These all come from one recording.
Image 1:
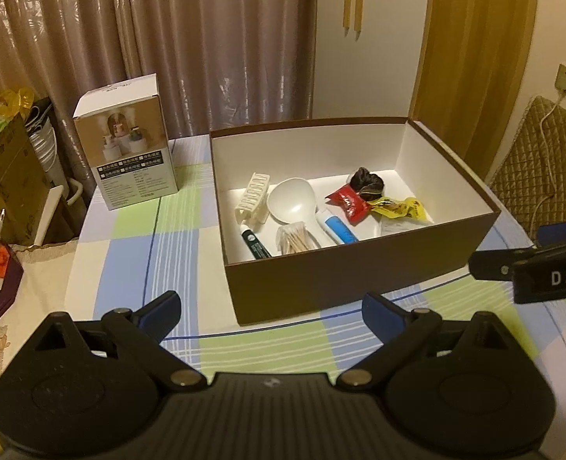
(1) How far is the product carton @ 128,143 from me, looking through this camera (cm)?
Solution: 37.7 cm
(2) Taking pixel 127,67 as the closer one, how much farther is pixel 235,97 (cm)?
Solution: 33.6 cm
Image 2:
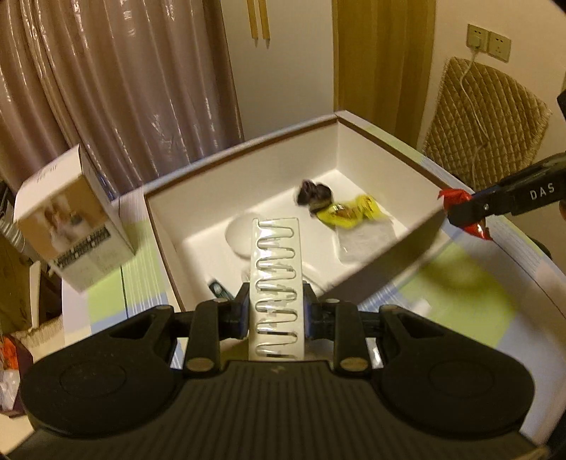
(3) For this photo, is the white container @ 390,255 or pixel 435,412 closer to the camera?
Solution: pixel 435,412
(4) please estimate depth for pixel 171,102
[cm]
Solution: 119.5 cm
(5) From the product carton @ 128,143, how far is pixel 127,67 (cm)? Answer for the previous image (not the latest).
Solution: 105.5 cm
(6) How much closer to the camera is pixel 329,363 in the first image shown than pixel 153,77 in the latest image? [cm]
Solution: 75.9 cm
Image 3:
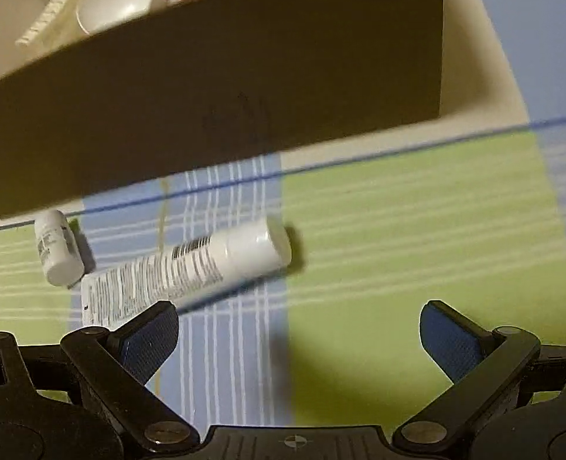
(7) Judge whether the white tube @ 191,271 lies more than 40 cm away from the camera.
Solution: no
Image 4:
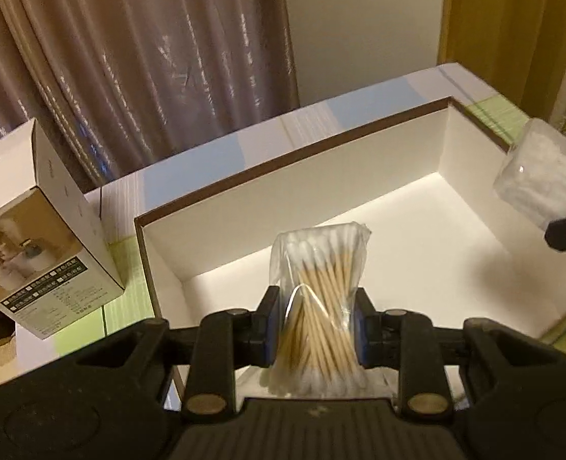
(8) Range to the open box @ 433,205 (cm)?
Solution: 42.1 cm
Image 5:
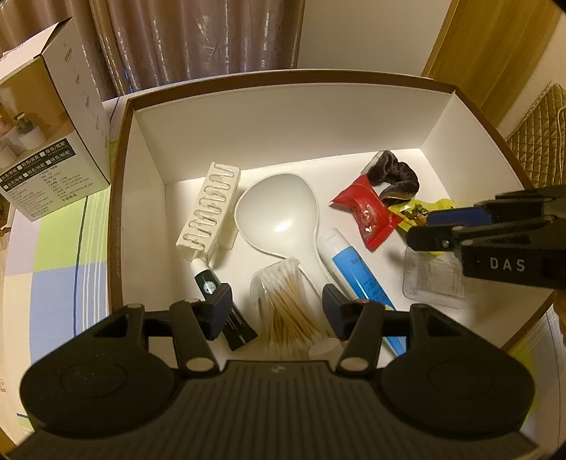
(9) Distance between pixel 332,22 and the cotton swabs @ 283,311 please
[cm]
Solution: 97.1 cm
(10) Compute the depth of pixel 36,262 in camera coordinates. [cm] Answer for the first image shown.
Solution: 67.4 cm
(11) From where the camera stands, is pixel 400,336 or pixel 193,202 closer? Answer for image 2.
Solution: pixel 400,336
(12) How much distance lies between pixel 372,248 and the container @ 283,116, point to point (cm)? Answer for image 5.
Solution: 15.0 cm
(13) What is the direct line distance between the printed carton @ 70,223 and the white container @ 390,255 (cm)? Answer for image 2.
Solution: 40.8 cm
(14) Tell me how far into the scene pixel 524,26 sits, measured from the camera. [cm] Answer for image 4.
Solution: 58.9 cm
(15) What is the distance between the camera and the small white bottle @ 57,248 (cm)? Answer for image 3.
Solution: 25.0 cm
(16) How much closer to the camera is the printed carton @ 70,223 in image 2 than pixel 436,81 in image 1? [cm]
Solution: 34.2 cm
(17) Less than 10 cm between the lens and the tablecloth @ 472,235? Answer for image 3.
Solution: no
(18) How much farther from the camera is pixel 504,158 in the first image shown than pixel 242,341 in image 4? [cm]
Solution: 73.1 cm
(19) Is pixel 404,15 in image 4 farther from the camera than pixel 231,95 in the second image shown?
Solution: no
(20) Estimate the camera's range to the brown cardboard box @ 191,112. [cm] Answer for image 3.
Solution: 21.1 cm
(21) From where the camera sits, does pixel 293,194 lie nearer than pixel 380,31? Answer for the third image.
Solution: no
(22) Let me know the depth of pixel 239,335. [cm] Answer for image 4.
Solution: 10.5 cm
